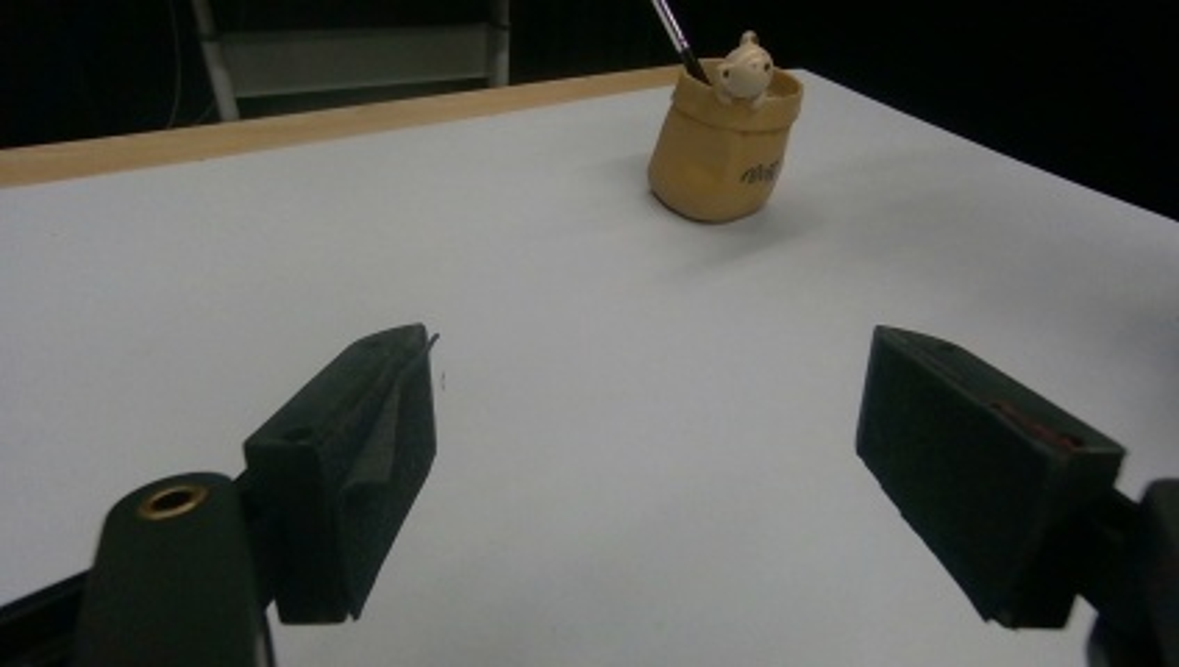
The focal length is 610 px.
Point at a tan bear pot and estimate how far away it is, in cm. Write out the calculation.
Pixel: (718, 157)
Edges: (666, 121), (782, 160)
Size in the image = sqrt((782 - 666)^2 + (160 - 121)^2) = 122 px
Physical size ≈ 7.5 cm
Depth = focal length * physical size / size in the image = 610 * 7.5 / 122 = 37.5 cm
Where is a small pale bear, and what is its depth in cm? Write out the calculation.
Pixel: (746, 68)
Edges: (718, 65), (771, 72)
Size in the image = sqrt((771 - 718)^2 + (72 - 65)^2) = 53 px
Physical size ≈ 2.8 cm
Depth = focal length * physical size / size in the image = 610 * 2.8 / 53 = 32.2 cm
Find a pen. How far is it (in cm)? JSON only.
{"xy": [682, 45], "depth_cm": 35.0}
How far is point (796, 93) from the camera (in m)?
0.35
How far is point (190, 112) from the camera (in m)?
1.46
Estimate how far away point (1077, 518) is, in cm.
6.5
